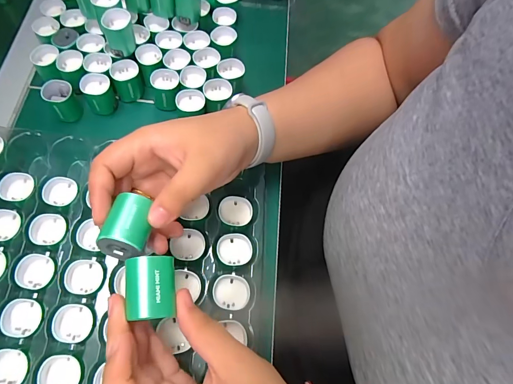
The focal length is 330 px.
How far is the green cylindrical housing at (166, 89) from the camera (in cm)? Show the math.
Opposite edges: (164, 68), (164, 111)
True size ~ 4.7 cm
Size in pixels = 111 - 68 = 43 px
Depth = focal length * true size / size in pixels = 330 * 4.7 / 43 = 36.1 cm
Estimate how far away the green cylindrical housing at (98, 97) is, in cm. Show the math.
Opposite edges: (98, 73), (98, 115)
True size ~ 4.5 cm
Size in pixels = 115 - 73 = 42 px
Depth = focal length * true size / size in pixels = 330 * 4.5 / 42 = 35.4 cm
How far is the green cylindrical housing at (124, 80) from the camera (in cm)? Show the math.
Opposite edges: (120, 59), (134, 102)
True size ~ 5.0 cm
Size in pixels = sqrt((134 - 120)**2 + (102 - 59)**2) = 45 px
Depth = focal length * true size / size in pixels = 330 * 5.0 / 45 = 36.7 cm
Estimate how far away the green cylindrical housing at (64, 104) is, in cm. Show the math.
Opposite edges: (45, 82), (79, 120)
True size ~ 5.4 cm
Size in pixels = sqrt((79 - 45)**2 + (120 - 82)**2) = 51 px
Depth = focal length * true size / size in pixels = 330 * 5.4 / 51 = 34.9 cm
